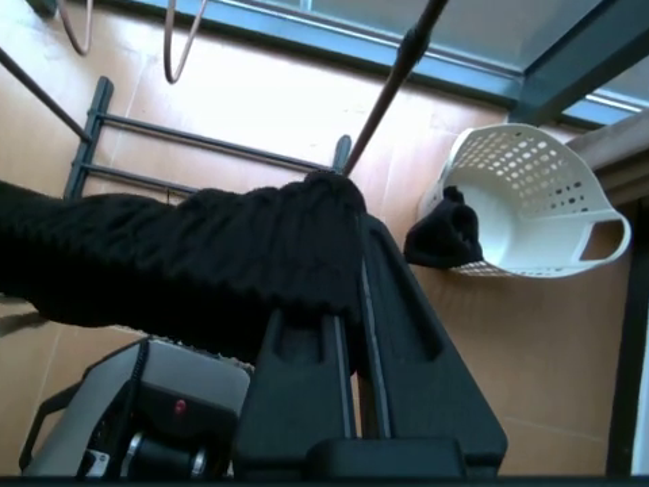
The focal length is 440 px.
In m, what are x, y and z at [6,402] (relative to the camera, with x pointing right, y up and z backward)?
(-0.885, -0.442, -1.169)

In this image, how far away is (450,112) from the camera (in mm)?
1420

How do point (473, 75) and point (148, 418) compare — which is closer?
point (148, 418)

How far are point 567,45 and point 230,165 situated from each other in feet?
3.23

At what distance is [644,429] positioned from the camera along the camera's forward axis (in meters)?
1.27

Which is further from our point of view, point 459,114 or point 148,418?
point 459,114

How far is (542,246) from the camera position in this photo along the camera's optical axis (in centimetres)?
125.8

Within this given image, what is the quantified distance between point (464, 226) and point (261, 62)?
80.2 centimetres

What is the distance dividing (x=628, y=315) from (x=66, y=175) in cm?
177.2

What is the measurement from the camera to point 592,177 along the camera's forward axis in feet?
3.65

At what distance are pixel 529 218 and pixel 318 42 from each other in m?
0.83

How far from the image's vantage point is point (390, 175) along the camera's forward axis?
4.516 feet

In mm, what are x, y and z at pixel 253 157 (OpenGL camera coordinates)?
(-217, 261, -1327)

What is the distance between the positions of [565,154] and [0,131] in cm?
159.0

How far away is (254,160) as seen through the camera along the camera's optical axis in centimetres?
133.0

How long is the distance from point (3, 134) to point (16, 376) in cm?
70.9

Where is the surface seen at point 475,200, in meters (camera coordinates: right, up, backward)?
(0.472, 0.134, -1.393)

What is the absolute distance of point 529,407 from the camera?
1361mm

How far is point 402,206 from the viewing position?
1.37 m

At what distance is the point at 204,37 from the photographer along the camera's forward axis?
1.35m
